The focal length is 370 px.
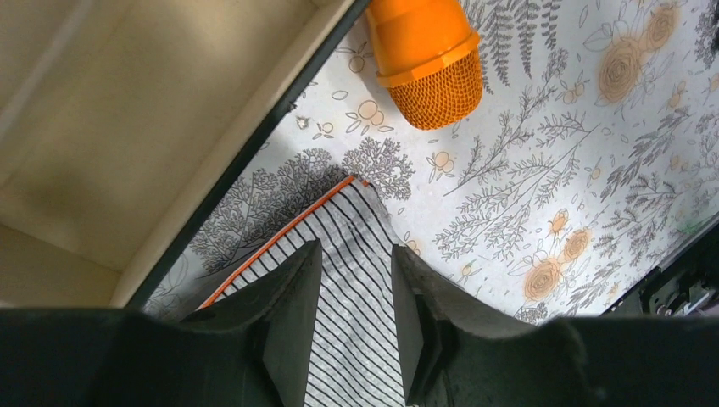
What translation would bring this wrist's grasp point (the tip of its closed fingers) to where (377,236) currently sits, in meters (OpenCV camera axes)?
(0.012, -0.002, 0.063)

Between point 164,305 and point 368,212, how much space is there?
0.122m

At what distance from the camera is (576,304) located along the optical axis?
349 mm

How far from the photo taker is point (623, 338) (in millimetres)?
32

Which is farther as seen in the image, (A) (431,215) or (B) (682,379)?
(A) (431,215)

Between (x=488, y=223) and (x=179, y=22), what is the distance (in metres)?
0.222

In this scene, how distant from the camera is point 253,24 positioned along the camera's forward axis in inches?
6.30

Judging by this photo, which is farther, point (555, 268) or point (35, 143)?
point (555, 268)

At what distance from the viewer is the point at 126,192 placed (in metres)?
0.166

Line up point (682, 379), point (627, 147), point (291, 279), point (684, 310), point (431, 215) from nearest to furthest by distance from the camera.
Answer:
point (682, 379)
point (291, 279)
point (431, 215)
point (627, 147)
point (684, 310)

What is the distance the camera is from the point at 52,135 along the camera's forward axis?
148 mm

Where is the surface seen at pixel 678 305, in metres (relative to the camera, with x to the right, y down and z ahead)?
(0.355, 0.110, 0.403)

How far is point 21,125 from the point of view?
12.0cm

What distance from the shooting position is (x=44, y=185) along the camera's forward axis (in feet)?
0.503

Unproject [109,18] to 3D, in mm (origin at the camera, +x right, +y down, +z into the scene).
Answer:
(-92, -69, 132)

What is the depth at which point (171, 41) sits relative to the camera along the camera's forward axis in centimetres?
15.1

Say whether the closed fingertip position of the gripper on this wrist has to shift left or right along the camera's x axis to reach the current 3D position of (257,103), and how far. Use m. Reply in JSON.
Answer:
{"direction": "left", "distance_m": 0.041}

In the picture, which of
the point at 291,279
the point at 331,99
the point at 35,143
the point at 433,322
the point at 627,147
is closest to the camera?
the point at 433,322

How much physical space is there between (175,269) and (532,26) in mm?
248

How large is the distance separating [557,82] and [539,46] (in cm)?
3.0

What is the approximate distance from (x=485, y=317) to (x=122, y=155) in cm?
16.3

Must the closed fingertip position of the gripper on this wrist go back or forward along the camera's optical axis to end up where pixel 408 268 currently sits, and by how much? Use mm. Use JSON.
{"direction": "back", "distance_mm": 38}

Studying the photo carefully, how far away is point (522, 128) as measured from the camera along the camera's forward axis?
24.4 centimetres

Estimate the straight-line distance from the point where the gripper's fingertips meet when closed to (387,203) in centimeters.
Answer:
8.1

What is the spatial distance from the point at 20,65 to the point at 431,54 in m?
0.158

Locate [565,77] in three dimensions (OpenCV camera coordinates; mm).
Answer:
(136, -87, 242)

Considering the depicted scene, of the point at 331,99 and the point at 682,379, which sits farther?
the point at 331,99
